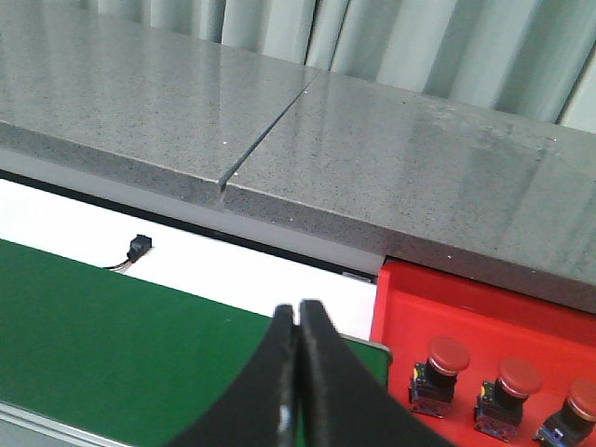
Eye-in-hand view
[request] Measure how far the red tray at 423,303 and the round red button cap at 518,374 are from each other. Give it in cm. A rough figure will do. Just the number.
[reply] 18
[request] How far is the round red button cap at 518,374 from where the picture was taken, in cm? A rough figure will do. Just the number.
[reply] 41
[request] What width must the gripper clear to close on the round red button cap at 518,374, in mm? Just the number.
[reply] 36
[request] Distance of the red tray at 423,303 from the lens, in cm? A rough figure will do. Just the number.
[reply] 58
